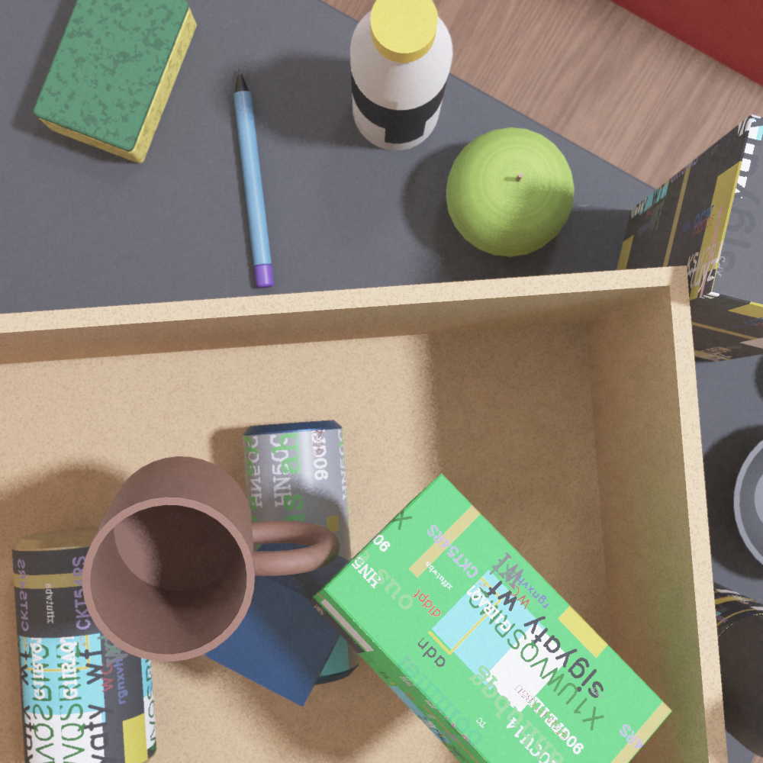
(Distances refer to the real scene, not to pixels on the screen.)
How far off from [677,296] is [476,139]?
175 millimetres

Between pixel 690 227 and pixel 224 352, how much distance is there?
0.264 metres

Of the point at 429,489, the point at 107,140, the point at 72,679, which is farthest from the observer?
the point at 107,140

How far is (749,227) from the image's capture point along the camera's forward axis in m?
0.416

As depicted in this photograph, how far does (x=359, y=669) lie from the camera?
0.594 meters

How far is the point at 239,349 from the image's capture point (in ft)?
1.967

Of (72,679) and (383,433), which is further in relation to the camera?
(383,433)

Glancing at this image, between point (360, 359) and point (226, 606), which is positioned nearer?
point (226, 606)

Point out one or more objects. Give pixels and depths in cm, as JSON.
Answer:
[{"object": "mug", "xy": [186, 559], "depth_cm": 49.2}, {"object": "can", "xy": [74, 663], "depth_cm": 52.7}]

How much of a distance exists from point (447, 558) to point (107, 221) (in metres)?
0.301

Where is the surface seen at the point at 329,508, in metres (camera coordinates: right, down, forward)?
(-0.027, 0.065, 0.551)

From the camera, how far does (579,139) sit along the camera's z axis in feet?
3.993

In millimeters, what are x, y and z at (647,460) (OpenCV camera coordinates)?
(122, 36, 490)

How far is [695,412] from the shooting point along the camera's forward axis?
434mm

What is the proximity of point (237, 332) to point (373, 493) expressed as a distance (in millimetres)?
141

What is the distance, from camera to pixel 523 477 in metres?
0.599

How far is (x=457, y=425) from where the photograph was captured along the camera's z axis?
23.61 inches

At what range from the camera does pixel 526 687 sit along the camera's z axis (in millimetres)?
416
